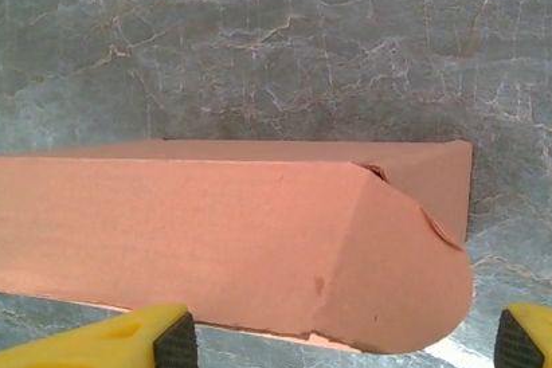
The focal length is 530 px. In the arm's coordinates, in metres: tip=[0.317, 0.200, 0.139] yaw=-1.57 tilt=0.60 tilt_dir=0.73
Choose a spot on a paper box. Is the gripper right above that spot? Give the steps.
Paper box: pixel (332, 241)
Where the gripper would land: (386, 291)
Offset right in the picture ≈ -0.009 m
Offset up in the picture ≈ 0.012 m
Picture right, in the arm's axes = (cos(yaw), sin(yaw)) = (cos(-1.57), sin(-1.57)) = (0.001, -1.000)
Picture up, in the arm's axes = (-sin(yaw), cos(yaw)) = (1.000, 0.001)
Move = offset right × picture right + offset up × picture up = -0.009 × (0.001, -1.000) + 0.012 × (1.000, 0.001) = (0.012, 0.009) m
Target = tip + move = (0.317, 0.200) + (0.012, 0.009) = (0.329, 0.209) m
Distance to move = √(0.012² + 0.009²) = 0.015 m
Lined up (within 0.02 m)? 0.015 < 0.02, so yes
